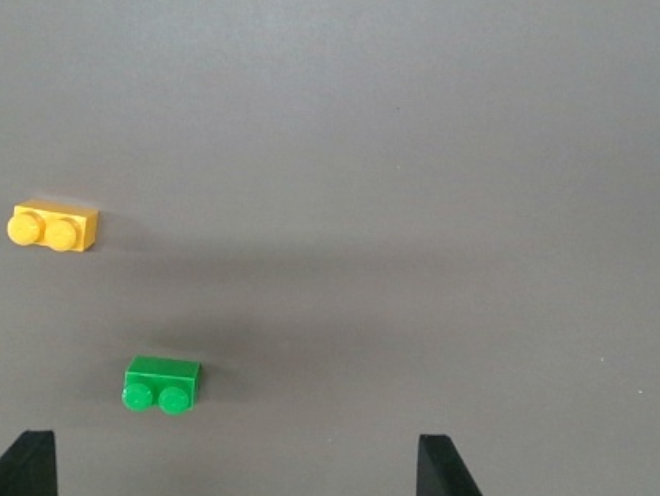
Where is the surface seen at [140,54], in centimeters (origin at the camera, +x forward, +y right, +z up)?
(51.6, -16.6, 16.9)

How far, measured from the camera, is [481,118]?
0.559 metres

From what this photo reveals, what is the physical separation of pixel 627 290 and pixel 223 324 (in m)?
0.386

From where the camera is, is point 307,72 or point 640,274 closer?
point 307,72

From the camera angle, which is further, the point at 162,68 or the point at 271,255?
the point at 271,255

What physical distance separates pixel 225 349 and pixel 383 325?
5.99 inches

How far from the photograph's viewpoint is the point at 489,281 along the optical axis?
23.40 inches

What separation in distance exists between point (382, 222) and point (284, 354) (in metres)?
0.156

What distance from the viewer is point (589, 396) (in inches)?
24.86

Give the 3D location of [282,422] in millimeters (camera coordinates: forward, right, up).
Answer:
(606, -47, -169)

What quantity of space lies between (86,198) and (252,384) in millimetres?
234

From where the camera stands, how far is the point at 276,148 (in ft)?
1.792

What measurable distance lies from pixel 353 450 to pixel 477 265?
0.219 metres

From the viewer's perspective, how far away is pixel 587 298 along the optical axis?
1.995 ft

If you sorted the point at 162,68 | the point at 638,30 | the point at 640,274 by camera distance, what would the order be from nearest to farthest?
the point at 162,68
the point at 638,30
the point at 640,274

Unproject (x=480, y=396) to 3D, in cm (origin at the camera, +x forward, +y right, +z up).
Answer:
(62.0, 14.5, -14.5)

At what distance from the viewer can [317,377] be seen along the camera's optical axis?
0.599m

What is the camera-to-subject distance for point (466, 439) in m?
0.629

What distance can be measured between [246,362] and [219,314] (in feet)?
0.176

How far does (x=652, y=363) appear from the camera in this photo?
0.630m

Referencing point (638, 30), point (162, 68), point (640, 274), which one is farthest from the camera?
point (640, 274)

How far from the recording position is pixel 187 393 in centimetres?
54.0

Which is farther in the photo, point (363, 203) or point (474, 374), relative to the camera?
point (474, 374)
